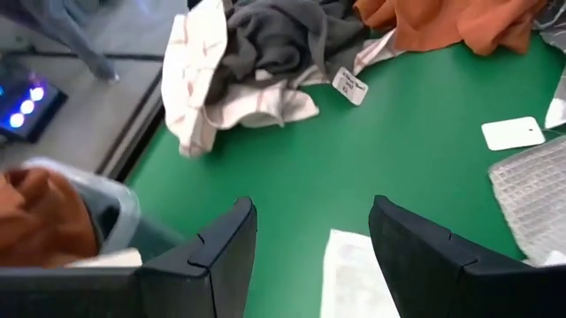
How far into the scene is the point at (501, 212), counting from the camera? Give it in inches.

11.0 inches.

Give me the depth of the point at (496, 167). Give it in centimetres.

29.0 centimetres.

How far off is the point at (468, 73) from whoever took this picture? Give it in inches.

14.3 inches.

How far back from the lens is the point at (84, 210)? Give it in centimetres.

24.8 centimetres.

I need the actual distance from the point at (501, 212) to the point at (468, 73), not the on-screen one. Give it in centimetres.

18.4 centimetres.

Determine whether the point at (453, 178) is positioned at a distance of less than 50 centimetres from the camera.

Yes.

